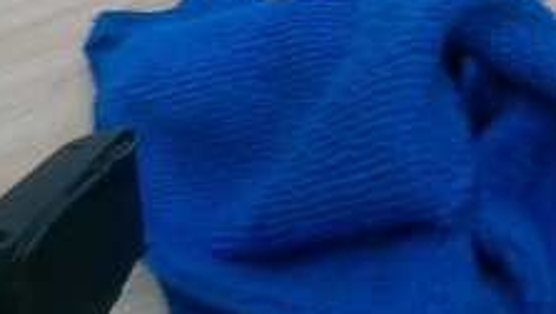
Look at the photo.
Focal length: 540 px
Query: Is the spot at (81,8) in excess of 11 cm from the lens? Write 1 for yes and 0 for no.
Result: 1
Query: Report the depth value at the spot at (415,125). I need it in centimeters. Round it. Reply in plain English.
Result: Somewhere near 10 cm.
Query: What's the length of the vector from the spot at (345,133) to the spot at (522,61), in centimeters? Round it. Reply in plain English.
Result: Estimated: 4 cm.
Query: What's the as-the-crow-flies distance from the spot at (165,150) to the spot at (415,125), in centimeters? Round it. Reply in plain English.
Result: I'd say 6 cm.
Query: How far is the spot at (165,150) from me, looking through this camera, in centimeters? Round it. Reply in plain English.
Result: The depth is 13 cm.
